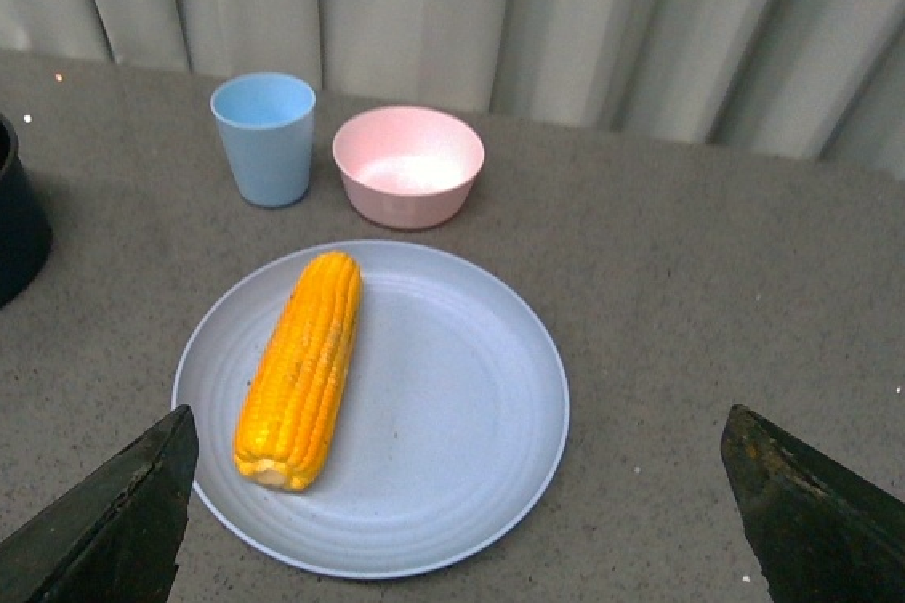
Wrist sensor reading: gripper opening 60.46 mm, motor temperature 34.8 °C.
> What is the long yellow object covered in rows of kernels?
An ear of corn
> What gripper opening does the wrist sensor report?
60.46 mm
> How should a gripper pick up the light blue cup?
Grip its sides gently, keeping it upright
> If the gripper were to line up with the corn at x=301, y=363, would it shift left or right?
Left
> how much further does the gripper need to advance to be level with the plate at x=425, y=416
Around 213 mm
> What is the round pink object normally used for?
It is a bowl, normally used for holding food such as soup or cereal.
